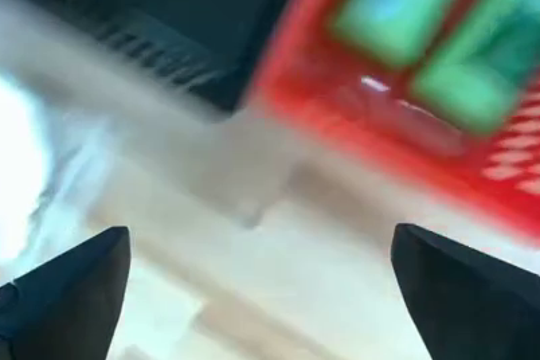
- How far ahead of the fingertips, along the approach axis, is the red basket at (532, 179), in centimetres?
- Approx. 5.4 cm.
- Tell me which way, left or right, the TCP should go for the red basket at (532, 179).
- Right.
